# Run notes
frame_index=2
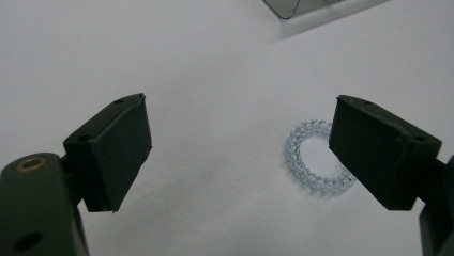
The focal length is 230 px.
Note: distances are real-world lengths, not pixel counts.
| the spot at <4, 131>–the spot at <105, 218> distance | 89 mm. |
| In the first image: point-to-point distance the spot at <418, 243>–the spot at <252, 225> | 103 mm. |
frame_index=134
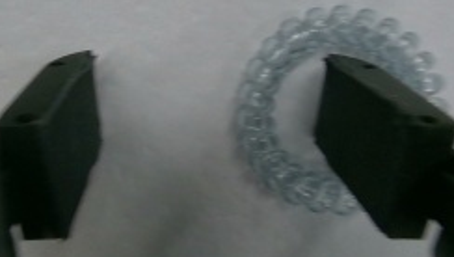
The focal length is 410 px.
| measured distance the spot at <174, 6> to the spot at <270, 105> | 35 mm. |
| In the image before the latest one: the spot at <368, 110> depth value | 84 mm. |
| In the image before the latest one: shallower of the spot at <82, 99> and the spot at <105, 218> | The spot at <105, 218>. |
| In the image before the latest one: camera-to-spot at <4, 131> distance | 146 mm. |
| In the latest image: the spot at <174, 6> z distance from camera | 102 mm. |
